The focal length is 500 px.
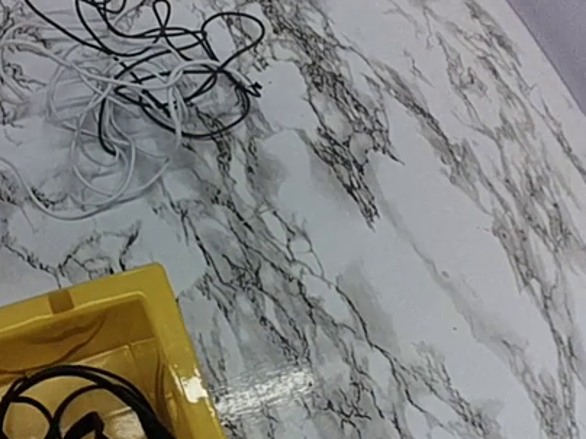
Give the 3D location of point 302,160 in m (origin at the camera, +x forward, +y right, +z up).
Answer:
(0.294, 0.006, 0.035)

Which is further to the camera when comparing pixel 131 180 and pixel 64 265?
pixel 131 180

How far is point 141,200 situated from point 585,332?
1.057ft

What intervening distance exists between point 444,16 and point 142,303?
398 millimetres

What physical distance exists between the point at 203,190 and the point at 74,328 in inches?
4.93

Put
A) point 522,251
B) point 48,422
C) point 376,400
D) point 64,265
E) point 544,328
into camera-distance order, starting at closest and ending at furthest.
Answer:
point 48,422 → point 64,265 → point 376,400 → point 544,328 → point 522,251

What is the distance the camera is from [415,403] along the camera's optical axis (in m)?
0.254

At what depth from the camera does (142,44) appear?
0.954 feet

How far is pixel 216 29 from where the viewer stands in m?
0.318

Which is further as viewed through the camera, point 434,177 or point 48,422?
point 434,177

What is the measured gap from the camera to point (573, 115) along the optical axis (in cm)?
44.4

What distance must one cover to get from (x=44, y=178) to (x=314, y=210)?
0.483 feet

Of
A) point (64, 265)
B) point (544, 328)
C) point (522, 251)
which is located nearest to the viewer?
point (64, 265)

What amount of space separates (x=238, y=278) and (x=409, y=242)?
0.362ft

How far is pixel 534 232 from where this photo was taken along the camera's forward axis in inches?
13.61

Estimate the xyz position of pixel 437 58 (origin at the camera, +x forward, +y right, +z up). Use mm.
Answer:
(390, 122, 132)

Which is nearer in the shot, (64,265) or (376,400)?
(64,265)

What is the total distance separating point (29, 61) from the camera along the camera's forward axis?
0.258 meters

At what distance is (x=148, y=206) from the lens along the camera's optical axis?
24.7 centimetres

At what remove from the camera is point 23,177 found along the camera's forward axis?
0.228m

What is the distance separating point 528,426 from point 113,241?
0.270 meters

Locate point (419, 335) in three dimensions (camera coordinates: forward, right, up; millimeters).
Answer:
(272, 73, -64)

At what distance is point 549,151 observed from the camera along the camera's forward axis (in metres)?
0.398
